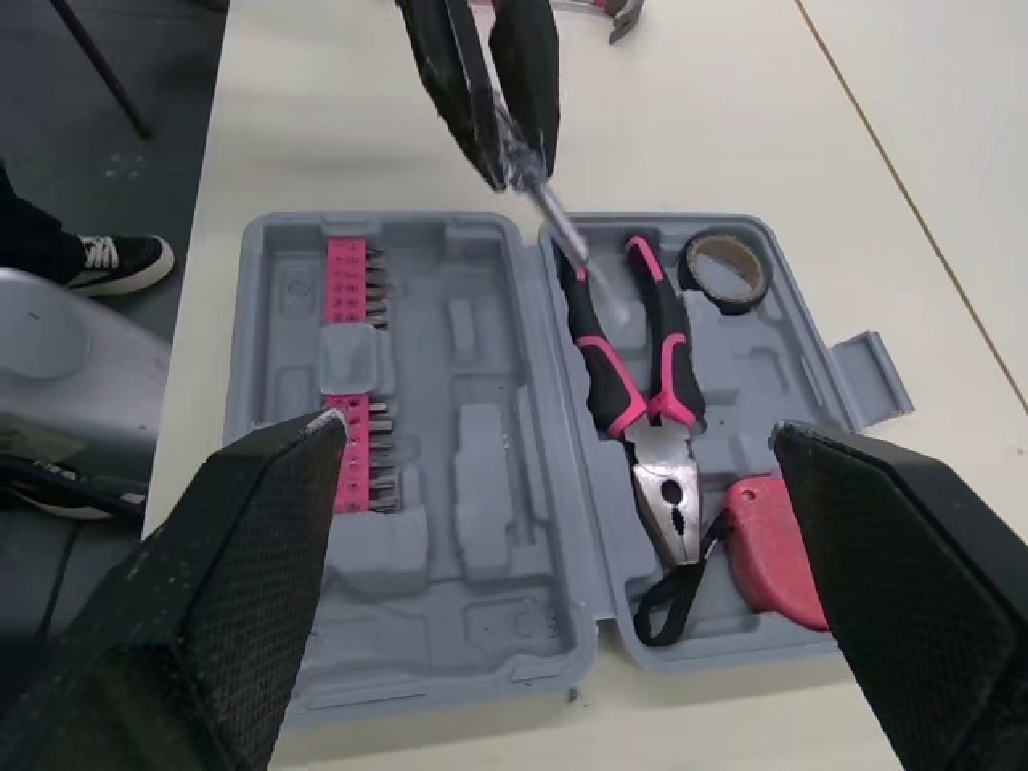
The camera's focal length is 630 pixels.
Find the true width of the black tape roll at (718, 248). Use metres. 0.042
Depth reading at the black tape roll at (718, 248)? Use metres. 0.307
